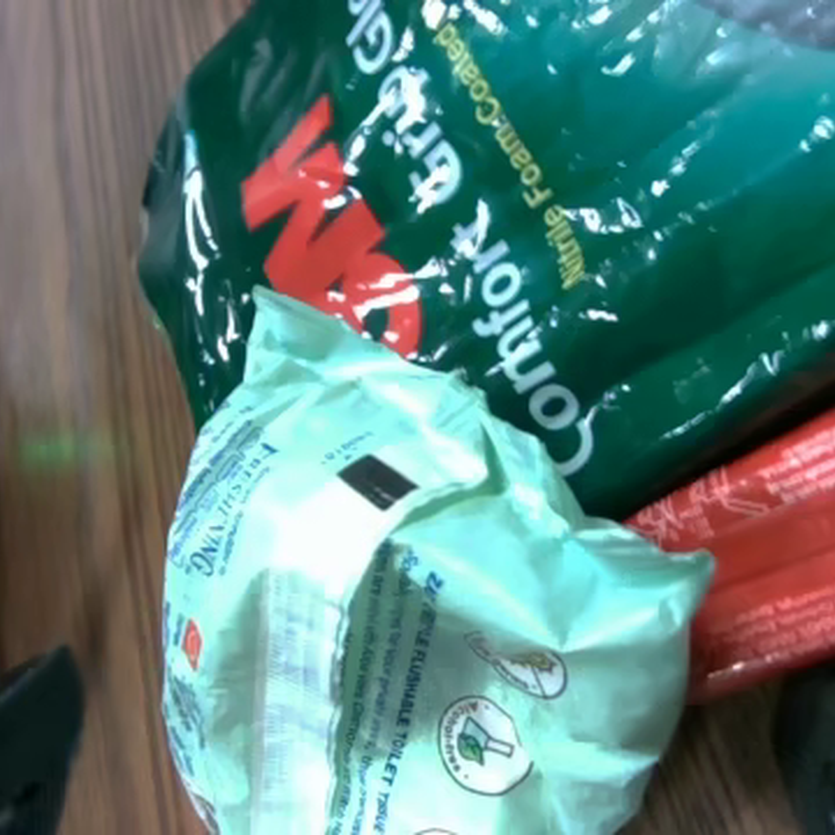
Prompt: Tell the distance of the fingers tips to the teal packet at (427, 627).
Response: 0.8 inches

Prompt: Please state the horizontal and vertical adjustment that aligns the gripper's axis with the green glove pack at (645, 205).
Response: right: 1.1 inches, up: 2.2 inches

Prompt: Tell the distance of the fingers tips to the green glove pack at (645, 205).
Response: 2.7 inches

